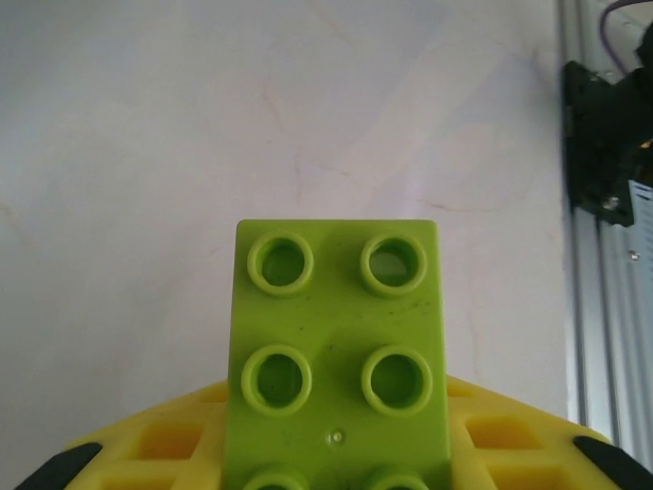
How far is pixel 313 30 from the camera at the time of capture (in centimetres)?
32.9

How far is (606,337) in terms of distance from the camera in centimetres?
31.7

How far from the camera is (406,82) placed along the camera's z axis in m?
0.347

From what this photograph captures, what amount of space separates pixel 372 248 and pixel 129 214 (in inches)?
7.58

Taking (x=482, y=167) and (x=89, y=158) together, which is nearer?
(x=89, y=158)

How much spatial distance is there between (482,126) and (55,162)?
320 millimetres

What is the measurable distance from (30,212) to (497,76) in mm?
399

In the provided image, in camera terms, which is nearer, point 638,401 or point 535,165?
point 638,401

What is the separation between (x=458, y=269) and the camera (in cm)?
28.7

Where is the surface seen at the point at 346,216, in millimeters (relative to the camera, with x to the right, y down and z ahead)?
(13, -19, 277)

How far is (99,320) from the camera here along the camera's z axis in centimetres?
19.3

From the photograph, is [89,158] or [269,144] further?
[269,144]

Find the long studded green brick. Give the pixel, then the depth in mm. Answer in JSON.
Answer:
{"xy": [339, 349], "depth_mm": 59}

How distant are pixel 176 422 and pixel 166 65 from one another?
0.836 feet

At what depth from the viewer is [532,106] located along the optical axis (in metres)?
0.405

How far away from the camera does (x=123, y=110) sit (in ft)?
0.788

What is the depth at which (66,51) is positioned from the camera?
0.792 ft

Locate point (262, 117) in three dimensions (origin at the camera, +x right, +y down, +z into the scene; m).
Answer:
(-0.042, -0.085, 0.276)
